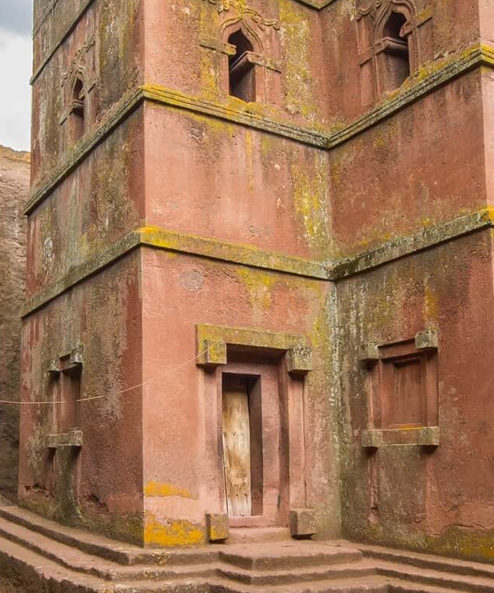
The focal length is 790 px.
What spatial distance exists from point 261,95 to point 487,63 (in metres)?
2.56

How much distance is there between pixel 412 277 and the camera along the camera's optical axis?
723cm

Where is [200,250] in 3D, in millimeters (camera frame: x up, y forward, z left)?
(407, 7619, 414)

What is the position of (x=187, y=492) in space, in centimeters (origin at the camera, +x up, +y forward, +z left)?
(-175, 697, 53)

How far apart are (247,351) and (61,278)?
2.76 meters

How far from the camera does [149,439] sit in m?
6.95

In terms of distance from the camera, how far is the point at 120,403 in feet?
24.5

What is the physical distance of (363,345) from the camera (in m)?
7.71

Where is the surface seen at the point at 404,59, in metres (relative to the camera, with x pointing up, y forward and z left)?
(2.46, 8.59, -1.68)

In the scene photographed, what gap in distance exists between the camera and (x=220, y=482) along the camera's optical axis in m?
7.21

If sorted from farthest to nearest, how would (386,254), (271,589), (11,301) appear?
(11,301) > (386,254) > (271,589)

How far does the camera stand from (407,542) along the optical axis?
6695mm

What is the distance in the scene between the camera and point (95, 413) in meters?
8.03

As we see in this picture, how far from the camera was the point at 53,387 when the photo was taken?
9.56 metres

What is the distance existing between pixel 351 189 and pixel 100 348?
3.05m

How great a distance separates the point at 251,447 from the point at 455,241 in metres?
2.85

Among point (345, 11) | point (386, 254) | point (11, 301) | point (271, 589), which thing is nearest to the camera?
point (271, 589)

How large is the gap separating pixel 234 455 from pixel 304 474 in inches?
28.5

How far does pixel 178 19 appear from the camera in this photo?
8.45m

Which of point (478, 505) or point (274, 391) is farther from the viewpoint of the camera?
point (274, 391)

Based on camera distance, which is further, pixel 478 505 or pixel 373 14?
pixel 373 14

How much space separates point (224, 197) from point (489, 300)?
2.98 m
